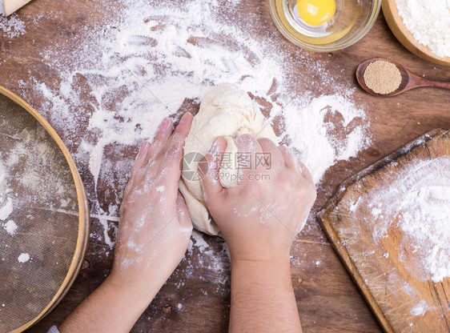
Input: What depth does the camera see the dough ball at pixel (202, 136) at?
(A) 17 inches
(B) 30 inches
(C) 52 inches
(D) 89 inches
Output: A
